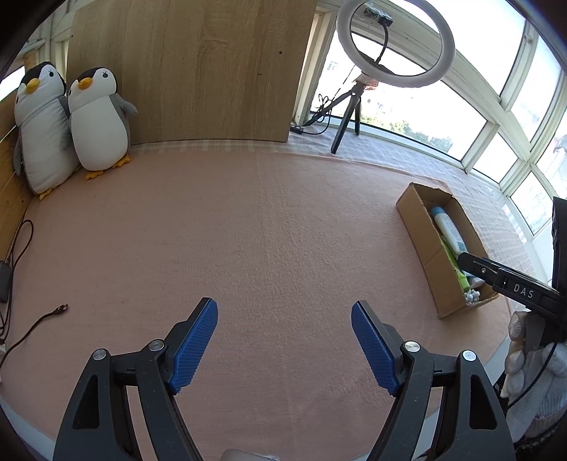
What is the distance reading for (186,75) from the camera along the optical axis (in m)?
0.30

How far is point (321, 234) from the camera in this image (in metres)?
0.33

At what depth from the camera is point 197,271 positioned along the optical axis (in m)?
0.25

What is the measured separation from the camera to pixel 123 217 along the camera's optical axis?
269 millimetres

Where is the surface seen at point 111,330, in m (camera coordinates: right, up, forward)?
(-0.205, -0.104, 0.182)

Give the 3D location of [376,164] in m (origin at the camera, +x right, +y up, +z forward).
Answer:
(0.240, 0.205, 0.512)

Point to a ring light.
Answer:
(395, 43)

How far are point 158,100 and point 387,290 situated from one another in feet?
1.82

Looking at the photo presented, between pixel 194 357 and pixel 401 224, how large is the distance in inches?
16.56

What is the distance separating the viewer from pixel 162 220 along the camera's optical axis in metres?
0.28

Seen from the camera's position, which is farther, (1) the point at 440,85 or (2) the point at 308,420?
(1) the point at 440,85

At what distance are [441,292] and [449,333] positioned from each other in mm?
78

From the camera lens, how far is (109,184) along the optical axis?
29.8 centimetres

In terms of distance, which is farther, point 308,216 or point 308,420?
point 308,216

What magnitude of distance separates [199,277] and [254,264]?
72 millimetres

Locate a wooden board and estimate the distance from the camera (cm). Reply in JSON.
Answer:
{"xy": [194, 71], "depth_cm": 30.5}

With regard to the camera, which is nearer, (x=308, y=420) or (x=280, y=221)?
(x=308, y=420)

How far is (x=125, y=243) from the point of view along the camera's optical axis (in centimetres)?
24.8

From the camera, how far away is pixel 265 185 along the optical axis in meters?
0.37
